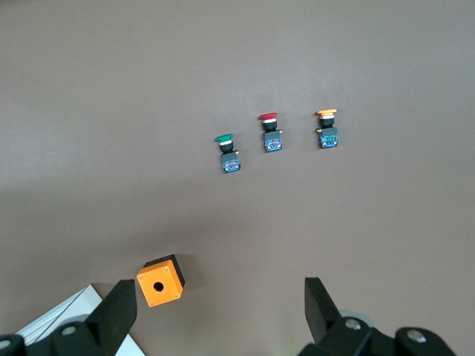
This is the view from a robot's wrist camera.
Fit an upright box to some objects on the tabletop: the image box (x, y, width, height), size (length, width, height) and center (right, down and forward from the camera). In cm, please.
small toy figure: [316, 109, 22, 39], [7.7, 3.8, 2.8], [18.6, -10.4, 60.6] cm
small toy figure: [259, 113, 23, 39], [7.8, 3.8, 2.7], [7.1, -9.6, 60.8] cm
small toy figure: [215, 134, 25, 39], [7.9, 3.7, 2.7], [-1.8, -5.3, 61.4] cm

